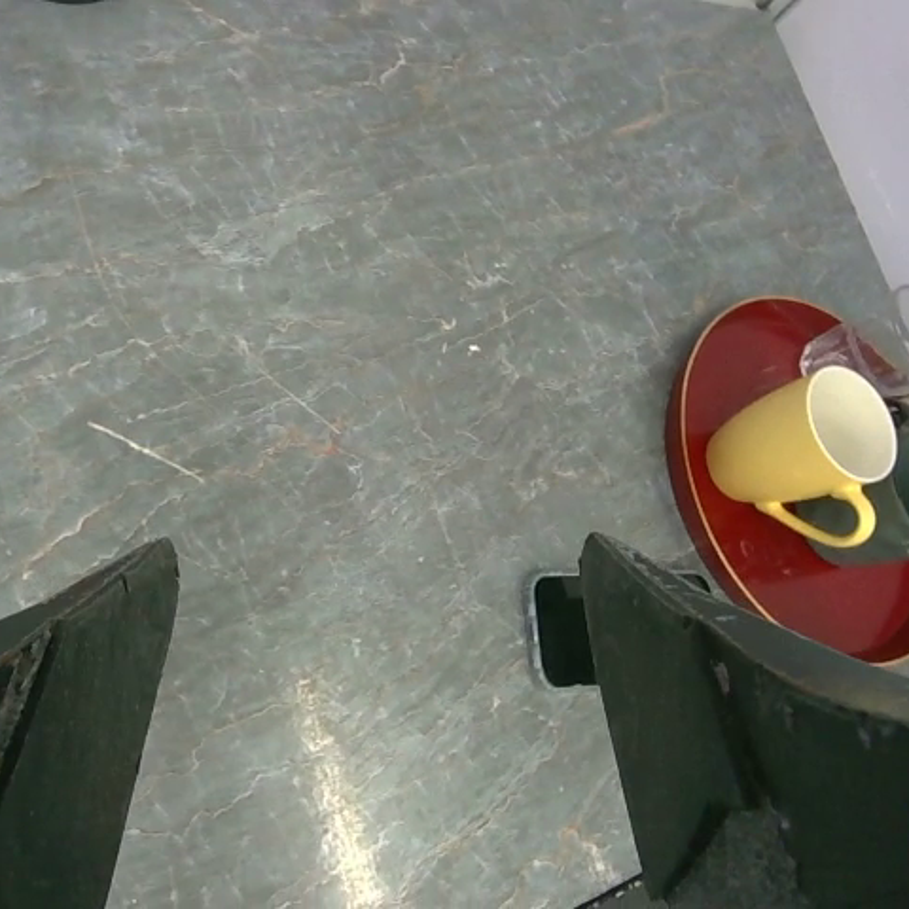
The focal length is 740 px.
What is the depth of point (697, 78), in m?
0.71
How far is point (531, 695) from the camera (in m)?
0.46
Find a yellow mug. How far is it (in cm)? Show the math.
Pixel: (817, 440)
Opposite edges: (775, 518), (851, 370)
Apparent size = sqrt((851 - 775)**2 + (518 - 370)**2) = 166 px
Physical size ~ 11.4 cm
Distance from the camera = focal length * physical size / apparent size = 740 * 11.4 / 166 = 50.8 cm
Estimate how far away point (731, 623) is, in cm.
9.6
